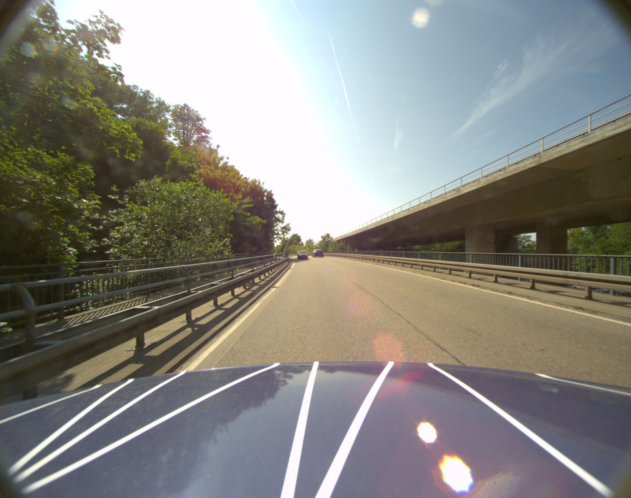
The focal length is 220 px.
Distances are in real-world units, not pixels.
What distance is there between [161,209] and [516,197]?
28125 millimetres

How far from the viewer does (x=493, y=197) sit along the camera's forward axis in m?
22.3

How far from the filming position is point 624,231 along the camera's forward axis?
205 feet

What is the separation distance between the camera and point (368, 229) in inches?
1813

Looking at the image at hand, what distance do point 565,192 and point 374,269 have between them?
15.9 m

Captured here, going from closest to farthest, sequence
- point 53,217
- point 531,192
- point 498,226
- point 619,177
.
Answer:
point 53,217
point 619,177
point 531,192
point 498,226

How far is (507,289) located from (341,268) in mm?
12462

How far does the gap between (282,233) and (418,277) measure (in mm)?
36744

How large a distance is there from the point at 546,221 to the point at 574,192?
39.9 feet

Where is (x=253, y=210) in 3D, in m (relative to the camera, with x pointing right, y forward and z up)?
(-11.25, 39.25, 7.31)

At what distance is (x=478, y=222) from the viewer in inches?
1002

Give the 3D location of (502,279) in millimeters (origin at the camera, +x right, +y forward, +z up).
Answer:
(6076, 7261, -903)

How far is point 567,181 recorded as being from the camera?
16609 mm

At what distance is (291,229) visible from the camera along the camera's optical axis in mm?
46789

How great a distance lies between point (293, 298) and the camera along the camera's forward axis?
784 centimetres

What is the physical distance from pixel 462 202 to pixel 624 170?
10845 mm

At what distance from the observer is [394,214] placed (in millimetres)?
35614

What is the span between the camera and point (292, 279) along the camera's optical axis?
1289 centimetres

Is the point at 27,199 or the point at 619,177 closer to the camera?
the point at 27,199

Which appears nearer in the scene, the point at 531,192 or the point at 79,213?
the point at 79,213

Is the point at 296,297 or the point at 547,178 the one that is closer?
the point at 296,297

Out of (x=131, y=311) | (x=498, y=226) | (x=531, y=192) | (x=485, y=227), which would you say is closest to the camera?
(x=131, y=311)

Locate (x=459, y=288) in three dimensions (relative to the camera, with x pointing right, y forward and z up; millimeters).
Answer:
(5463, 8490, -1400)
